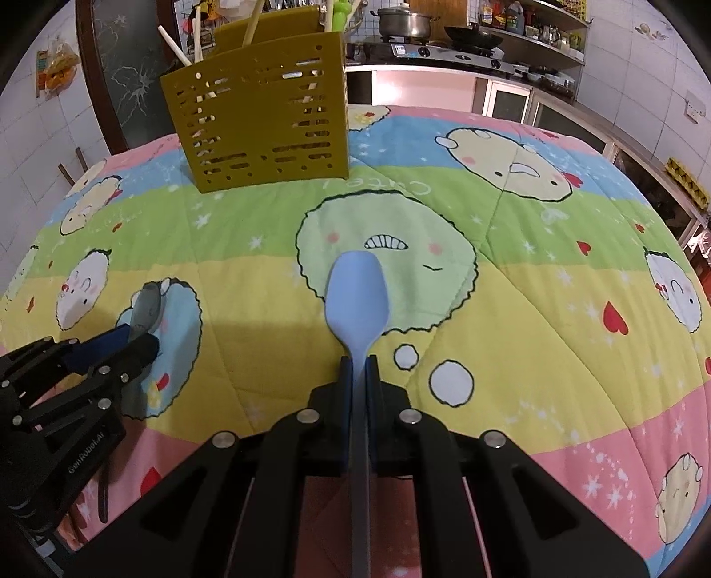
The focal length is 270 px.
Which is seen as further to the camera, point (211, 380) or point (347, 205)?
point (347, 205)

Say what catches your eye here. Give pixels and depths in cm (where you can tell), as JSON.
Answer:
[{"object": "striped quilt", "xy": [533, 311], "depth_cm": 13.5}, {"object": "light blue spoon", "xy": [357, 298], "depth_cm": 14.2}, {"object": "stove", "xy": [455, 56]}, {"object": "yellow holder", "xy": [262, 116], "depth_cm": 17.6}]

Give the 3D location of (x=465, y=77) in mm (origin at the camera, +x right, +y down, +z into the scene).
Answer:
(506, -993, 903)

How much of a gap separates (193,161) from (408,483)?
0.29m

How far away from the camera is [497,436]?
0.208ft

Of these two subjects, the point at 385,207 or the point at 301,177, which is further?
the point at 301,177

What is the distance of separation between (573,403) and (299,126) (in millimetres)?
263

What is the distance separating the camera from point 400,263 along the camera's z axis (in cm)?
15.9

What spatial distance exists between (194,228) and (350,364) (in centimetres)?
17.1

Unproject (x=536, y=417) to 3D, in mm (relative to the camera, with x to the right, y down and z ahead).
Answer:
(87, 61, 101)

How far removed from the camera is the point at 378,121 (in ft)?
0.95

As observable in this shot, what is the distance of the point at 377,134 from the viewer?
269 mm

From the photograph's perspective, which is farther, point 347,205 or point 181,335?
point 347,205

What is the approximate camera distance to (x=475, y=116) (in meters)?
0.31

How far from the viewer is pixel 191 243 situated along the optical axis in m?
0.18

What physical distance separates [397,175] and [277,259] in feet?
0.41

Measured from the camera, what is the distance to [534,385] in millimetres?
111

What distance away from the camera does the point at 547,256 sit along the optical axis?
156 mm
